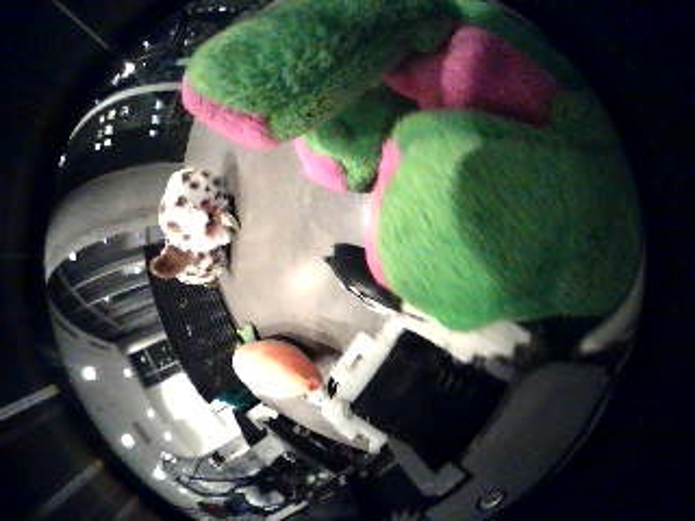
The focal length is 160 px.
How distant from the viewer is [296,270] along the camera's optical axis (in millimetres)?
122

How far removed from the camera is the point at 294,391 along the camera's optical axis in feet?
0.321

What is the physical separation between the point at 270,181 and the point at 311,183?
1.91 inches

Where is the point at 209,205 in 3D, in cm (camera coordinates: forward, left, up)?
(12.7, 13.3, 5.1)

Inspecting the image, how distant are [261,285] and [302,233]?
93 millimetres

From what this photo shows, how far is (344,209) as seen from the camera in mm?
88

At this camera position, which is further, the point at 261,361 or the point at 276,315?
the point at 276,315

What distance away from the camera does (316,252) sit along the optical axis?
10.7cm

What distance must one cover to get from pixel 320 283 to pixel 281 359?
0.070m

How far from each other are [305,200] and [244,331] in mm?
230

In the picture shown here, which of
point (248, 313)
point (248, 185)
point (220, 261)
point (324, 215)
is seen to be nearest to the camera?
point (324, 215)

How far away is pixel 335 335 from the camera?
11.5 cm

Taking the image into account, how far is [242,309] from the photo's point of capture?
227 mm

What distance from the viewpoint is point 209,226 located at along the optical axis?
0.444 feet

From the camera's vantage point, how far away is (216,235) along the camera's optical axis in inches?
5.79

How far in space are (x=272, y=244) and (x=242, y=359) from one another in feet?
0.394

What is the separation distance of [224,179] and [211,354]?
0.312m

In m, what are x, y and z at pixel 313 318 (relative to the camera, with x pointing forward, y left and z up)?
(0.124, 0.025, -0.049)

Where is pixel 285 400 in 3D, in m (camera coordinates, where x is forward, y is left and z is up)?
(0.256, 0.123, -0.298)

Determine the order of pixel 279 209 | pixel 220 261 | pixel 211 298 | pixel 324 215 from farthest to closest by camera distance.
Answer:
pixel 211 298, pixel 220 261, pixel 279 209, pixel 324 215

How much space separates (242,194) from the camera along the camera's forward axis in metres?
0.151

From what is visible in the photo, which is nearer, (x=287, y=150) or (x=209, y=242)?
(x=287, y=150)
